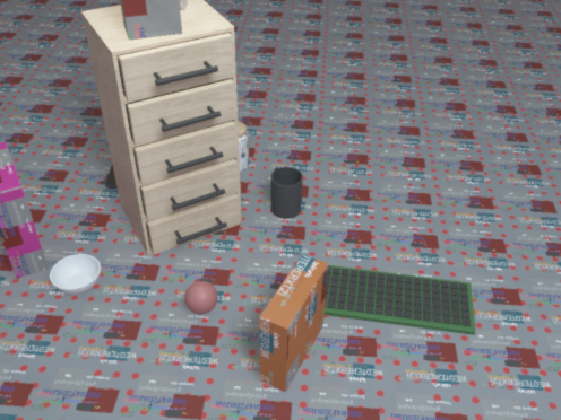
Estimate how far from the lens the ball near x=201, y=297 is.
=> 118 cm
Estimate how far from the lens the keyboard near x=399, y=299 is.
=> 123 cm
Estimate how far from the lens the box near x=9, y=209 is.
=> 118 cm
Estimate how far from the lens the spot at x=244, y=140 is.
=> 152 cm
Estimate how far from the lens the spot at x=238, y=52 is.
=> 209 cm
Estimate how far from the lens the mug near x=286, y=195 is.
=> 140 cm
